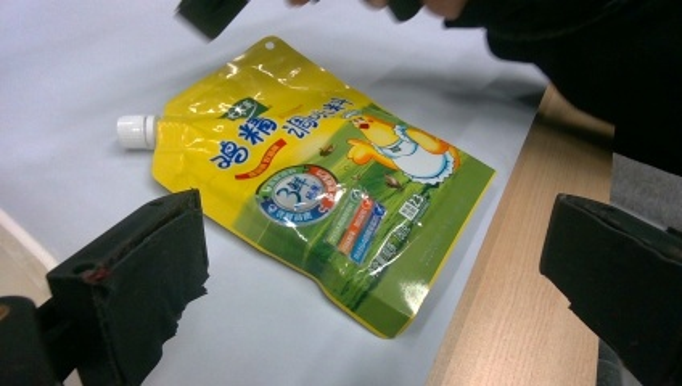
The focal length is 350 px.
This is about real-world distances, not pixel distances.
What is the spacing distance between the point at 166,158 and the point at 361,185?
110 mm

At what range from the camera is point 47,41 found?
0.962ft

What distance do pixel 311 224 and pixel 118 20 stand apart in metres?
0.320

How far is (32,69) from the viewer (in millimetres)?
261

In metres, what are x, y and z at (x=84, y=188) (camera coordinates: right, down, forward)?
(-0.140, -0.002, 0.189)

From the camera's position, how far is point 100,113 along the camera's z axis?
0.774 ft

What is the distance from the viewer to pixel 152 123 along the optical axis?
8.03 inches

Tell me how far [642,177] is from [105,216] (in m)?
1.613

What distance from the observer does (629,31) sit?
0.717ft

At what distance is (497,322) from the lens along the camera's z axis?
0.611ft

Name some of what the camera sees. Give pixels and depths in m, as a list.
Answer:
- pouch [322, 182]: 0.182 m

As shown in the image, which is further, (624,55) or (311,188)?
(624,55)

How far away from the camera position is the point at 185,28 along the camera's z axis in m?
0.339

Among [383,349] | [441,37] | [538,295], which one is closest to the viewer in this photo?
[383,349]

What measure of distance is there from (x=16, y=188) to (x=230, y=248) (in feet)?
0.398

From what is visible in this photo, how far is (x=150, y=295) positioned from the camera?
65 millimetres

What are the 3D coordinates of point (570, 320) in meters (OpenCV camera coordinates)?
(0.127, 0.071, 0.192)

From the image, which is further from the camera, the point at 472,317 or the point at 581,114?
the point at 581,114
